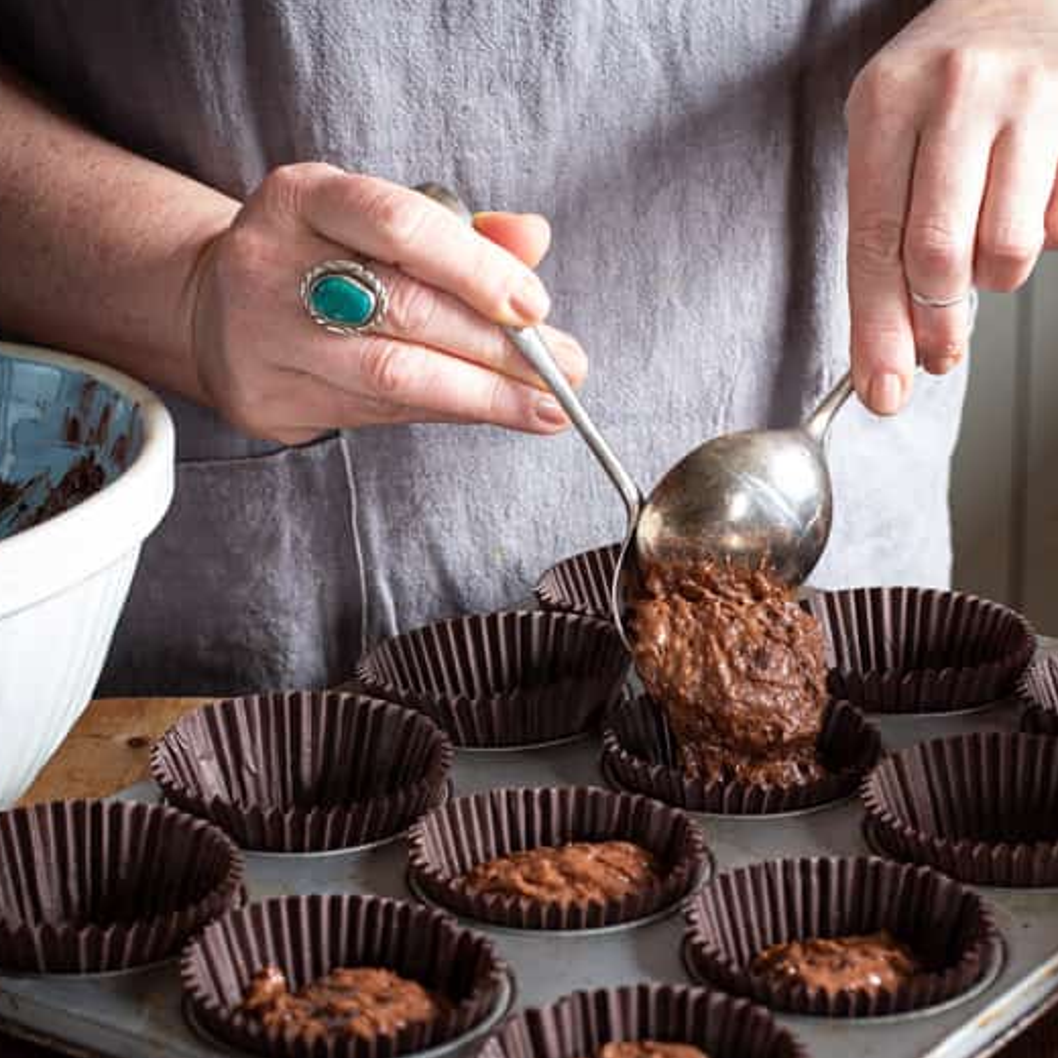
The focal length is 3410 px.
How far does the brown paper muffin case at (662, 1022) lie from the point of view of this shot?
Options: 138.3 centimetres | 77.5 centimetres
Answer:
77.5 centimetres
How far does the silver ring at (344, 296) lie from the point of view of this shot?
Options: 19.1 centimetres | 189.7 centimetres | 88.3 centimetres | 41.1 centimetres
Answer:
88.3 centimetres
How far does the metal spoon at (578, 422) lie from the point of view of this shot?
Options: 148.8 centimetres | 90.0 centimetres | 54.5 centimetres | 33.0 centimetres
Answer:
90.0 centimetres
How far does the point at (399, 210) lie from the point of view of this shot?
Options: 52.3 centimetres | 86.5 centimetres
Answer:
86.5 centimetres
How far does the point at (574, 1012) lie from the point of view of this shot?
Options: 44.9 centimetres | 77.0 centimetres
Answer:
77.0 centimetres
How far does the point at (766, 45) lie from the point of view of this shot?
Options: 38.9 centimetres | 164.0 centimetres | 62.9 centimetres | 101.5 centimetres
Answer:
101.5 centimetres
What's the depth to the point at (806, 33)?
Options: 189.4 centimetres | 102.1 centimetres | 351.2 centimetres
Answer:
102.1 centimetres
